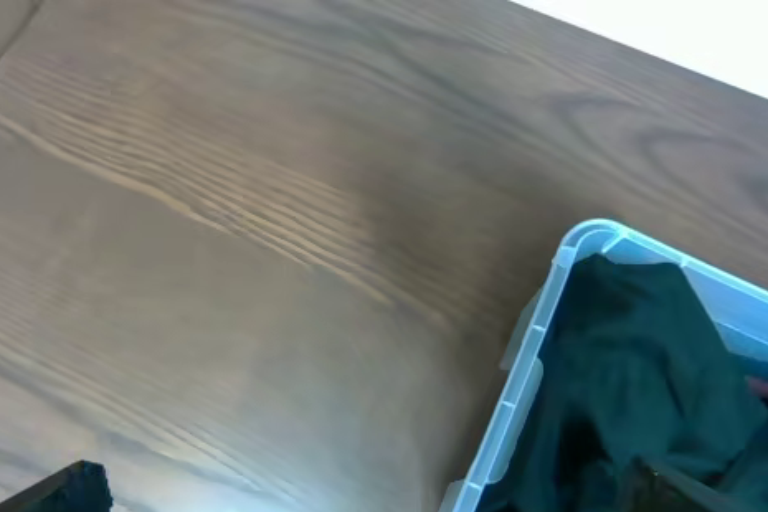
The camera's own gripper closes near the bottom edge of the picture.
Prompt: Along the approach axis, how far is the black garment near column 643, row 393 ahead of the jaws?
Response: 0.212 meters

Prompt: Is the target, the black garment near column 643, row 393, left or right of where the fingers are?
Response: right

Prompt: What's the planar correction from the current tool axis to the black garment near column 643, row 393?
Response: 0.189 meters to the right, 0.135 meters down

